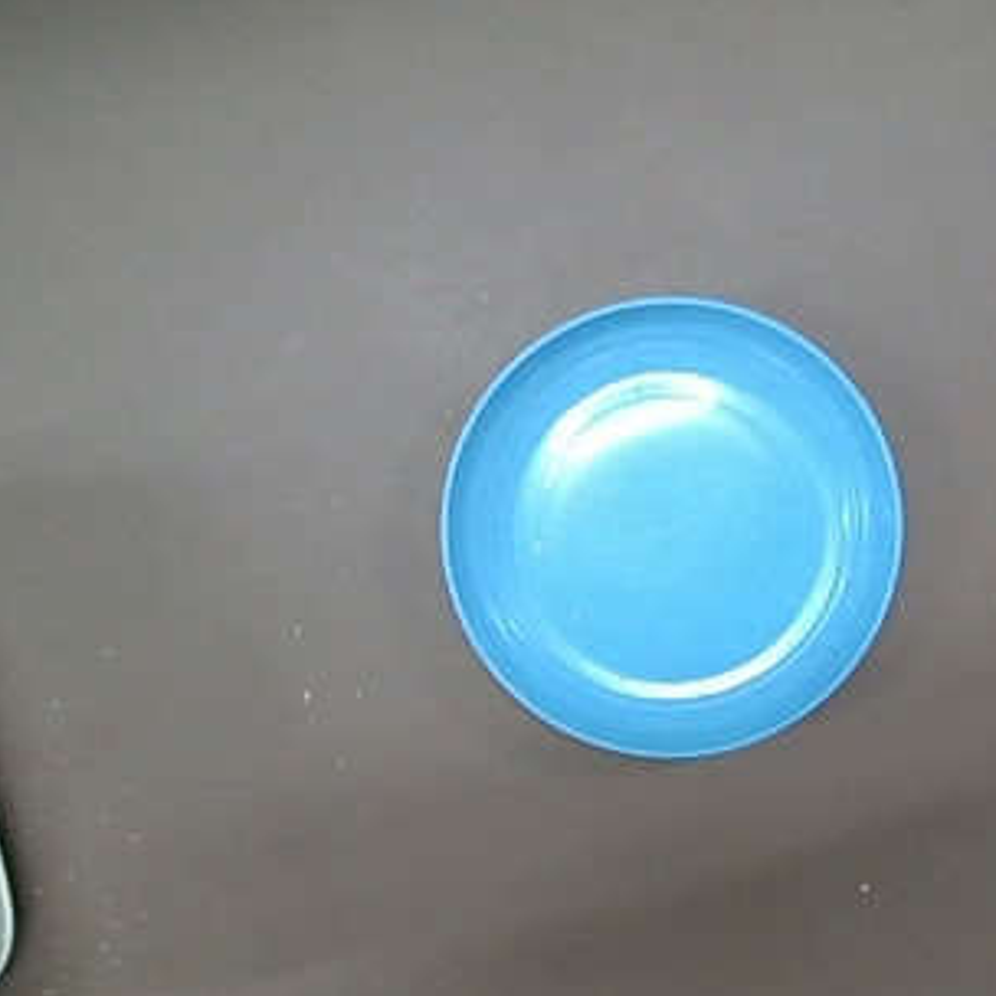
Which vertical edge of the frame is the closest one to the blue plate @ (673, 499), left or right?
[A] left
[B] right
B
If this photo were printed mirror-reversed across a two-page spread, which page would the blue plate @ (673, 499) be on, left or right?
[A] right
[B] left
B
